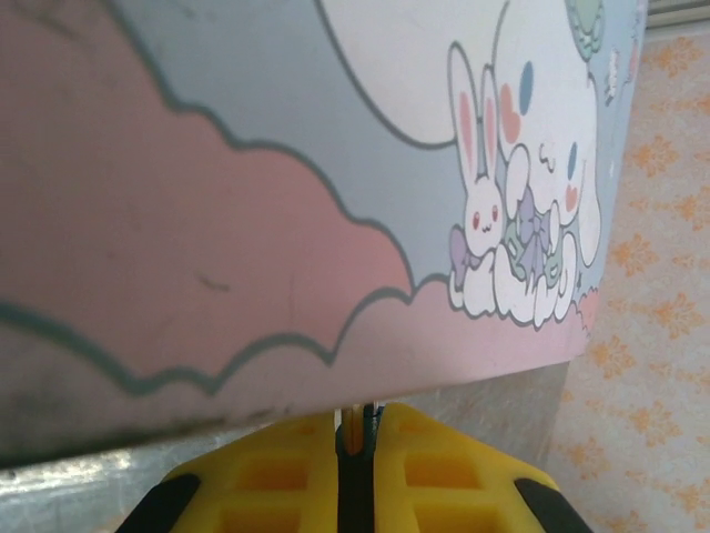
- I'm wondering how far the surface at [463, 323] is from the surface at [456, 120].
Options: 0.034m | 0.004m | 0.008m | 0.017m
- 0.034m
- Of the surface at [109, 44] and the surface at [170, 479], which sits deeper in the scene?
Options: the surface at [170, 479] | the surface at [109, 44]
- the surface at [170, 479]
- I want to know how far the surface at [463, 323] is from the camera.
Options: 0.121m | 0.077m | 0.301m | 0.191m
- 0.077m
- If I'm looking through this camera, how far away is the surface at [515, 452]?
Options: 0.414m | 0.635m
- 0.414m
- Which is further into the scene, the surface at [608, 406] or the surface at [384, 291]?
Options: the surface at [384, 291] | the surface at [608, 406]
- the surface at [608, 406]
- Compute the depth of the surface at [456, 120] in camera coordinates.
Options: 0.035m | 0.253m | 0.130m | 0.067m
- 0.067m
